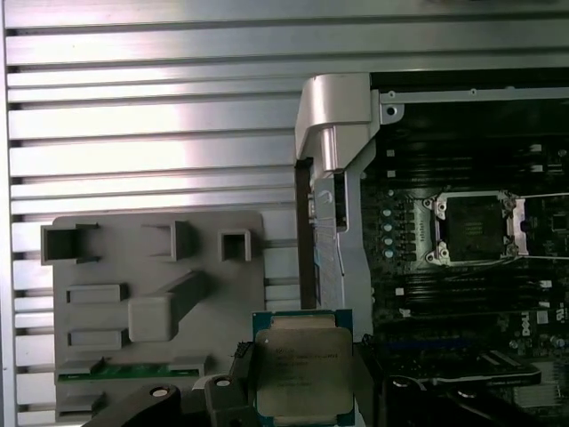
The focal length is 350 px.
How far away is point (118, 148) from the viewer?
1.222 feet

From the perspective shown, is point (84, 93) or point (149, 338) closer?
point (149, 338)

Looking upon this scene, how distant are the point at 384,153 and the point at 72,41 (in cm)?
35.0

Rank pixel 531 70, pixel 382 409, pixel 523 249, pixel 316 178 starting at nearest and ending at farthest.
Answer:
pixel 382 409 < pixel 531 70 < pixel 316 178 < pixel 523 249

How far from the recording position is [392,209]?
35.7 cm

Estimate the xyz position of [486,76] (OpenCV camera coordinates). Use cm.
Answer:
(12.2, -8.5, 20.9)

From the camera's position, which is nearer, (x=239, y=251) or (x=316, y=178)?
(x=316, y=178)

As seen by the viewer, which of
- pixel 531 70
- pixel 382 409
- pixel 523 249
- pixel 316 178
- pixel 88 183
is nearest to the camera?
pixel 382 409

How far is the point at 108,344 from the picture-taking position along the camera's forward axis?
35.1 centimetres

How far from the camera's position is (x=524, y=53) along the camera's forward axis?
386 mm

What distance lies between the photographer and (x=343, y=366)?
0.505ft

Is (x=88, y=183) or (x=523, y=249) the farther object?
(x=88, y=183)

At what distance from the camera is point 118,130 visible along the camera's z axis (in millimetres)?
373

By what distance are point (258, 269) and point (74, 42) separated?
1.026 feet

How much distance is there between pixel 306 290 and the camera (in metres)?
0.36

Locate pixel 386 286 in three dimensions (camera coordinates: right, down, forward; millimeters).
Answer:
(104, 69, 354)

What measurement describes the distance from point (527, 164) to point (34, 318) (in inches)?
21.06

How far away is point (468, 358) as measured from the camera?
31.6cm

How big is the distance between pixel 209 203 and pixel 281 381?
0.25 m

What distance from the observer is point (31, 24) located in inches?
14.73

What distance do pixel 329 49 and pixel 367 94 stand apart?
0.667 feet

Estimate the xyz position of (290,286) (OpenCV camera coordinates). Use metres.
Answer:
(0.007, 0.072, 0.373)

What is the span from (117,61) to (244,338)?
1.059 ft
